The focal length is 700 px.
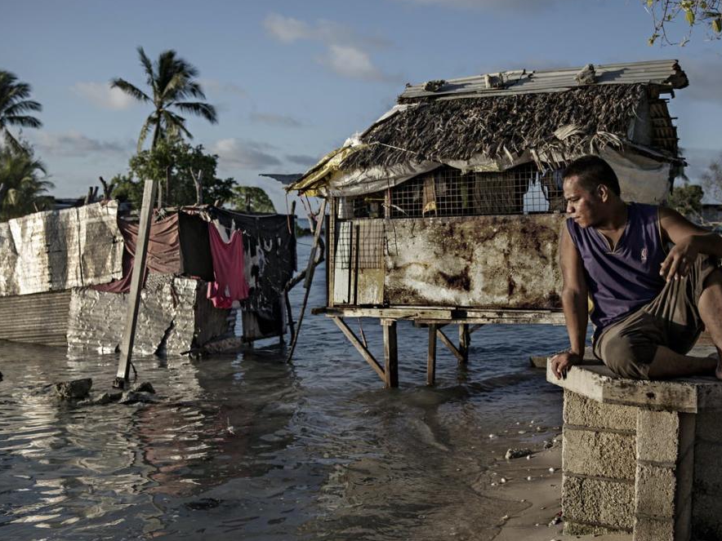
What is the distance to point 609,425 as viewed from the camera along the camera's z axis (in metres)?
4.15

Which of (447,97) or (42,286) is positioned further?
(42,286)

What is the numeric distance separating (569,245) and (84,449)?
7.20 m

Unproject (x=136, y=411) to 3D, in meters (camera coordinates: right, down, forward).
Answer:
(-3.47, 2.20, 11.04)

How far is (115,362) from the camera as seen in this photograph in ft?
50.7

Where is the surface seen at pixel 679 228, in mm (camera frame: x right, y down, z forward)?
(1755, -230, 3791)

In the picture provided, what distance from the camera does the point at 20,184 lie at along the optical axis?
4091cm

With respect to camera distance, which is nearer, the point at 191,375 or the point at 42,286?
the point at 191,375

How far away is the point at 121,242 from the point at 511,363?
29.6ft

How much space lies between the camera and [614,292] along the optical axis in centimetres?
401

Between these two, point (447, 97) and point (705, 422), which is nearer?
point (705, 422)

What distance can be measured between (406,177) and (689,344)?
7534mm

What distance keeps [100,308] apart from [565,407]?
13917 millimetres

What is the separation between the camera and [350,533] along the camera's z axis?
5.89 m

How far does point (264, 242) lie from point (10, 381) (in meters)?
5.97

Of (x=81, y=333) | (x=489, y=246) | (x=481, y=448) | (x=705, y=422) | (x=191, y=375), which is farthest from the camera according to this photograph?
(x=81, y=333)

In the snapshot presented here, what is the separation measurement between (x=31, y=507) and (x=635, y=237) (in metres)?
6.20

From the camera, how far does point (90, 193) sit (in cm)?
1766

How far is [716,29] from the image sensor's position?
207 inches

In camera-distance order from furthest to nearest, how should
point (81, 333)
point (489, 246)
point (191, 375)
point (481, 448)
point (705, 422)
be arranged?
point (81, 333) → point (191, 375) → point (489, 246) → point (481, 448) → point (705, 422)

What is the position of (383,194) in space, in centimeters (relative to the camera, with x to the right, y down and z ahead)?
(38, -125, 1165)

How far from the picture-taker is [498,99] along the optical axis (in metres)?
11.4

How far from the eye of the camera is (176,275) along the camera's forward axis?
15.1 meters
